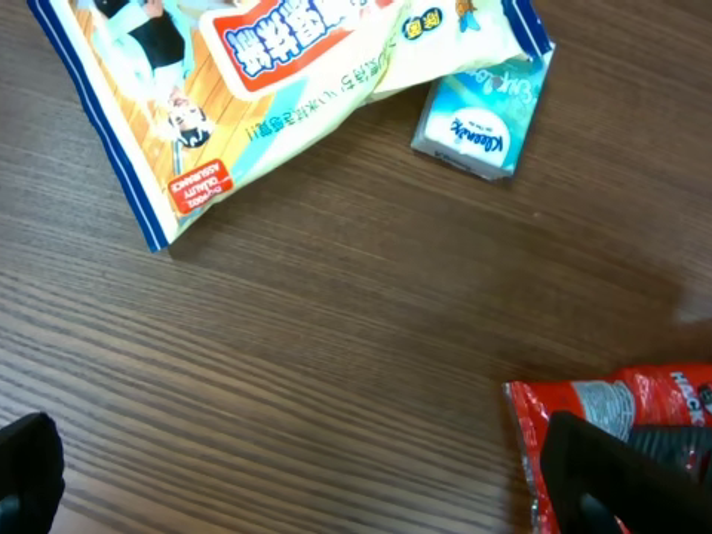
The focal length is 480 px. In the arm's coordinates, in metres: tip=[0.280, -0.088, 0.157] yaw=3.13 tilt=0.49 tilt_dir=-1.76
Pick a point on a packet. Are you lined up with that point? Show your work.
Packet: at (689, 393)
Where the gripper would land: (270, 337)
Error right in the image ≈ 0.230 m
Error up in the image ≈ -0.028 m
Image right, in the arm's axes = (cos(yaw), sin(yaw)) = (cos(3.13), sin(3.13)) = (-1.000, 0.012)
Image up, in the arm's axes = (-sin(yaw), cos(yaw)) = (-0.012, -1.000)
Move = error right × image right + error up × image up = 0.230 × (-1.000, 0.012) + (-0.028) × (-0.012, -1.000) = (-0.230, 0.031) m
New position = tip + move = (0.280, -0.088) + (-0.230, 0.031) = (0.050, -0.057) m
Length of the move = √((-0.230)² + 0.031²) = 0.232 m
Lined up (within 0.02 m)? 0.232 ≥ 0.02, so no
